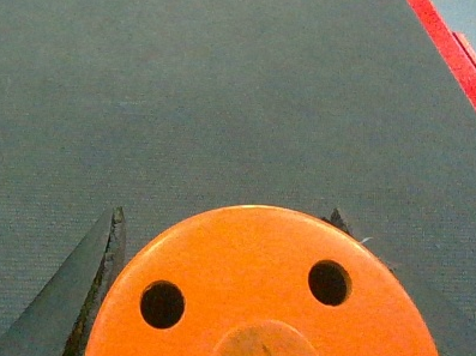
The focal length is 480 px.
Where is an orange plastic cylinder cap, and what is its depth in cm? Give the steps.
Pixel: (263, 314)
Opposite edges: (104, 300), (411, 300)
Apparent size = 411 - 104 = 307 px
Real size ≈ 4.4 cm
Depth = focal length * real size / apparent size = 480 * 4.4 / 307 = 6.9 cm
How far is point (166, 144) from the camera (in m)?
0.315
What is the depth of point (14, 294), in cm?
24.0
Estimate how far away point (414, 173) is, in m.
0.322
